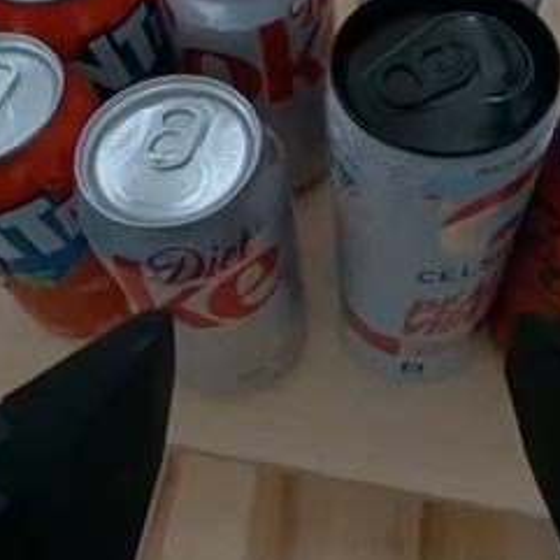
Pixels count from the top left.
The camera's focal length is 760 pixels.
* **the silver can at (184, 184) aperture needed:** 0.06 m.
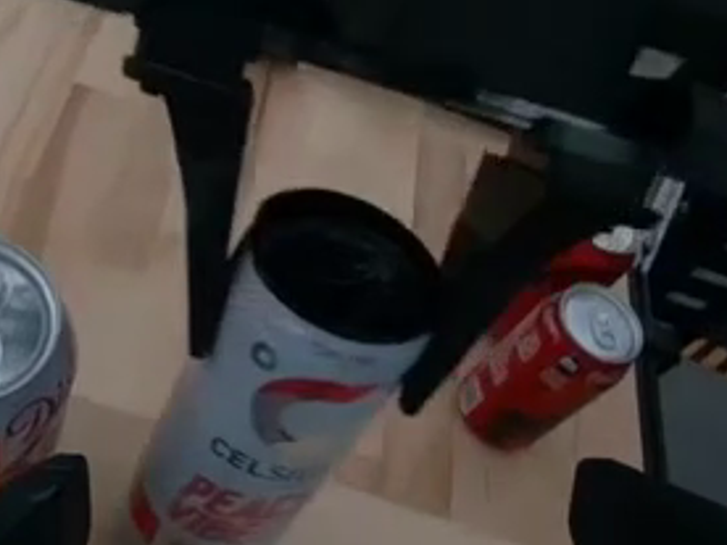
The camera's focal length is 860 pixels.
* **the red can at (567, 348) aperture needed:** 0.06 m.
